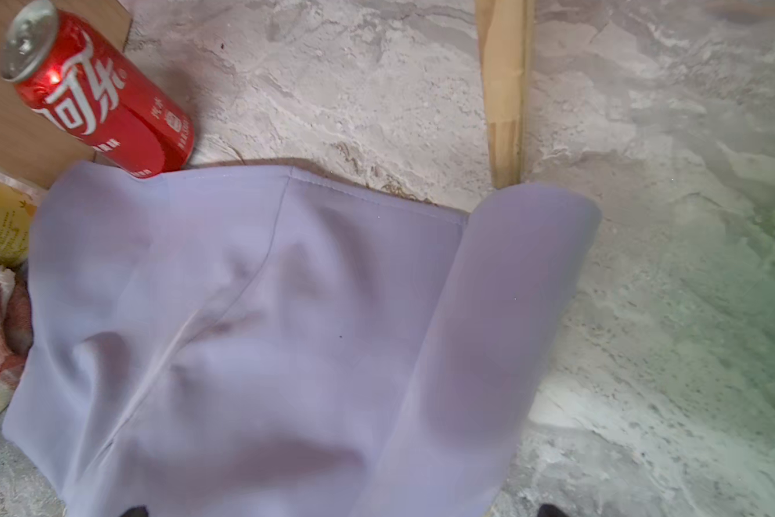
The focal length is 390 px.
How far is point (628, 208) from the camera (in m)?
0.195
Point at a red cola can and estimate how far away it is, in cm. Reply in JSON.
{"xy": [76, 79], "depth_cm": 24.0}
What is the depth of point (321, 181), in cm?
26.9
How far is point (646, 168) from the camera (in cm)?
19.5
